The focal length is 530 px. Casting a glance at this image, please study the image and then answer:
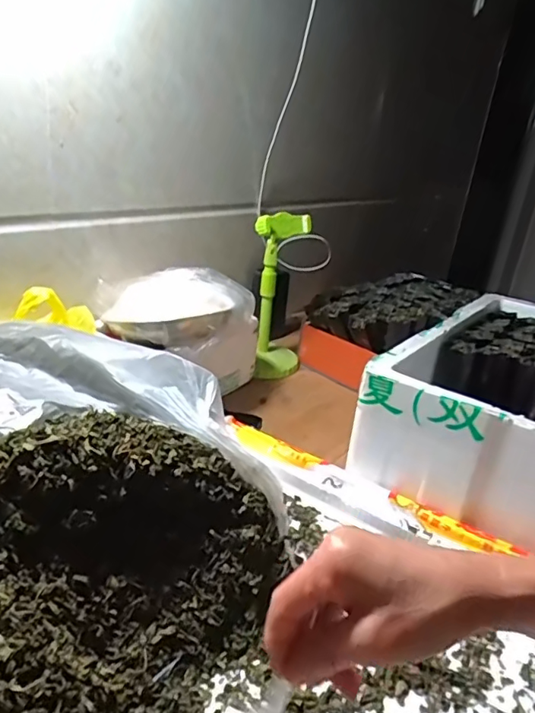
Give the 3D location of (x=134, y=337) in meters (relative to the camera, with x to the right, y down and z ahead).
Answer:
(-0.168, -0.024, 0.669)

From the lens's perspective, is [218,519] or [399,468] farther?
[399,468]

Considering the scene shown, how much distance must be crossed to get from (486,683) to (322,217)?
1.288 meters

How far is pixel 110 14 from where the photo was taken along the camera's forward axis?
0.608 meters

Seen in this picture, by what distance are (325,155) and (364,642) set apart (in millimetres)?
1274

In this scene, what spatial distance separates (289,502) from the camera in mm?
553

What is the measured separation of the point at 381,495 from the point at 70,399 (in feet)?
1.021

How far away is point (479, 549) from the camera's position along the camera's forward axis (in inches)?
18.64

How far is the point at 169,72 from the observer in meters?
0.723

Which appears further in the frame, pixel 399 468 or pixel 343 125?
pixel 343 125

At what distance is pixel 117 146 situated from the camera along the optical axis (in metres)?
0.710

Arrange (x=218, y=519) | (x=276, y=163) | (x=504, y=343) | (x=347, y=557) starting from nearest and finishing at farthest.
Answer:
(x=347, y=557) < (x=218, y=519) < (x=504, y=343) < (x=276, y=163)

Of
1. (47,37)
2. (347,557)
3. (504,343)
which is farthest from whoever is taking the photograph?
(504,343)

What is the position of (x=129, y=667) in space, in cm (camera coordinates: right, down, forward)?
(-9.0, 20.3, 34.5)

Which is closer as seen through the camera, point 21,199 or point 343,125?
point 21,199

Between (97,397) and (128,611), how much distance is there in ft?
0.586

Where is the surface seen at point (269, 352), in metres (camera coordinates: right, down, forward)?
(0.003, -0.007, 0.919)

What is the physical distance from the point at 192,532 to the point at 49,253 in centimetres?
43.0

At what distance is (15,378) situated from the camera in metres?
0.470

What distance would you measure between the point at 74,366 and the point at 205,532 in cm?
19.7

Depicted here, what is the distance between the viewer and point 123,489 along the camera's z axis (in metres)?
0.387

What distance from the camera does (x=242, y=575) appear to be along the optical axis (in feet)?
1.342

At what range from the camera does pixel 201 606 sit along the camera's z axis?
38.9 centimetres
